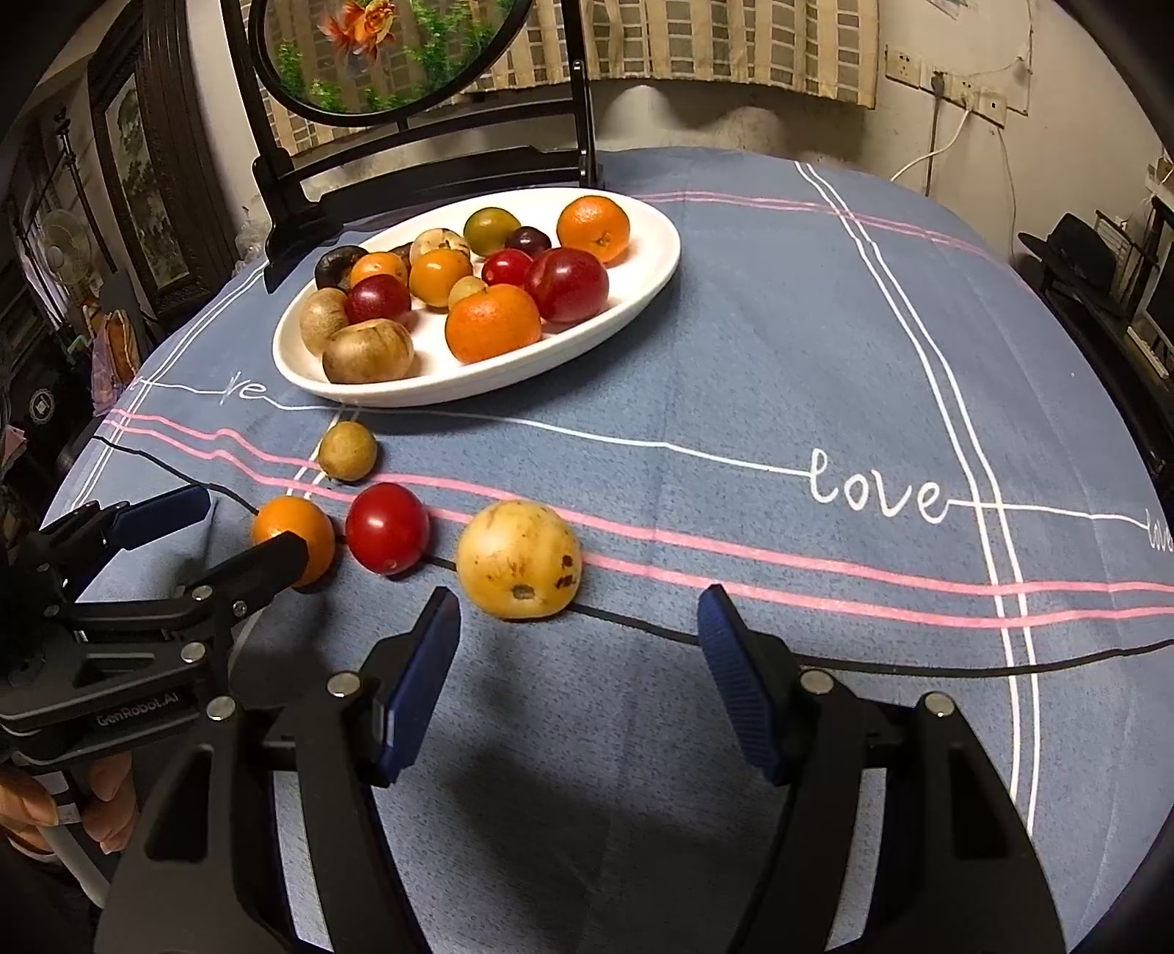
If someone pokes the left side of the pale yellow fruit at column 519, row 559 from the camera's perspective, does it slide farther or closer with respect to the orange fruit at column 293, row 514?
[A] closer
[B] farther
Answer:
B
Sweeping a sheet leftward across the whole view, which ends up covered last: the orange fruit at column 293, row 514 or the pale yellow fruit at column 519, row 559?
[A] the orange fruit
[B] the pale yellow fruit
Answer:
A
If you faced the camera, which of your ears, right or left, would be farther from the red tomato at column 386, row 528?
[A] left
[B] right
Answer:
A
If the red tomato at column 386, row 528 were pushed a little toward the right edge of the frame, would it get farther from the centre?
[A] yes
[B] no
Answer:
B
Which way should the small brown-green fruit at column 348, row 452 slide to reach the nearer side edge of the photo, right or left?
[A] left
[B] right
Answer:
A
